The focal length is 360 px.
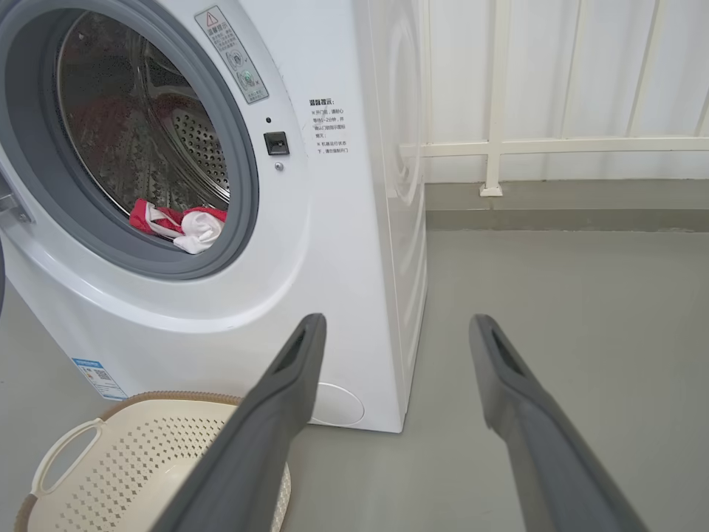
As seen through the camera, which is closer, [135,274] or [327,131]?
[327,131]

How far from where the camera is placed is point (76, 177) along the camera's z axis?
0.517m

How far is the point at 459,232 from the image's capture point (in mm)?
1093

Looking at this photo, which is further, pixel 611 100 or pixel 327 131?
pixel 611 100

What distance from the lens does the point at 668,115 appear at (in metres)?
0.941

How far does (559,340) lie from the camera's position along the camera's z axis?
0.676m

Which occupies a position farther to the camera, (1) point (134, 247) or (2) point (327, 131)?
(1) point (134, 247)

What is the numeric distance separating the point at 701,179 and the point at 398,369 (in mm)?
1239

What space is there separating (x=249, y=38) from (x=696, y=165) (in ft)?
4.527

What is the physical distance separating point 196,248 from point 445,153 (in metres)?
0.800

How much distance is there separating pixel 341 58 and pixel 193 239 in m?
0.351

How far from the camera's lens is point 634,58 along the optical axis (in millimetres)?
896

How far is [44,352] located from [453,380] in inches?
38.01

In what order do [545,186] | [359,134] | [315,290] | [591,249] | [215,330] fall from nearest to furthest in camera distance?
[359,134], [315,290], [215,330], [591,249], [545,186]

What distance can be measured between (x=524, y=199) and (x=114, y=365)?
1080mm

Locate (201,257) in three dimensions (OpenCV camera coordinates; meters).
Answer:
(-0.188, -0.010, 0.471)

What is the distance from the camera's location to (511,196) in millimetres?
1106

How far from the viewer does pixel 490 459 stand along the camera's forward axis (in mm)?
513

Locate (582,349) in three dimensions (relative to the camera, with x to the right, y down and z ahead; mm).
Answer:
(426, 156, 651)

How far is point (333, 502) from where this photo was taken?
1.666 ft

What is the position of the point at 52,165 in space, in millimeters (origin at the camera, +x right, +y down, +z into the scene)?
(-383, -128, 483)

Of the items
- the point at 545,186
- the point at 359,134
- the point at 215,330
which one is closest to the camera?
the point at 359,134

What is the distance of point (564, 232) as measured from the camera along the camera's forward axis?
100.1 centimetres
